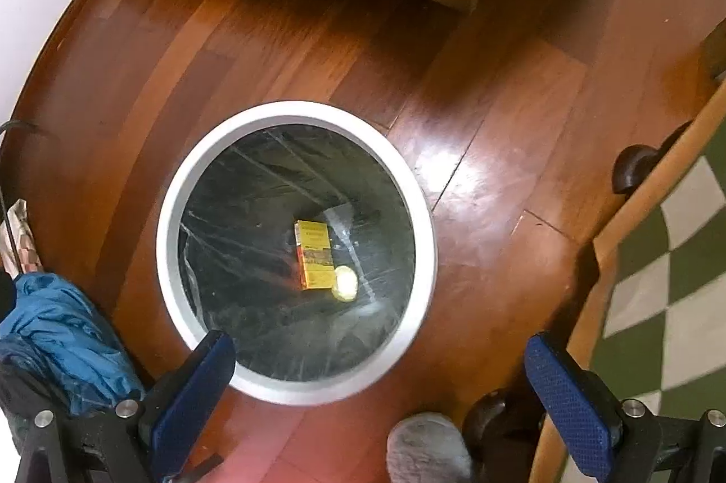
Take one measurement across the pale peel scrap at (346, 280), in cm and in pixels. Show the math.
True size ≈ 4.9 cm
Endpoints: (344, 301), (348, 267)
Apparent size = √((348 − 344)² + (301 − 267)²) = 34 px
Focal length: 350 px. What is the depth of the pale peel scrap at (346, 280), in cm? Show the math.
Depth = focal length × true size ÷ apparent size = 350 × 4.9 ÷ 34 = 50.4 cm
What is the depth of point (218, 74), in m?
0.57
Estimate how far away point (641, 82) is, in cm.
44.4
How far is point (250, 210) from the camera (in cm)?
36.3
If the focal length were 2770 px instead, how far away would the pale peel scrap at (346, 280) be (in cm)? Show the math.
Depth = focal length × true size ÷ apparent size = 2770 × 4.9 ÷ 34 = 399.2 cm
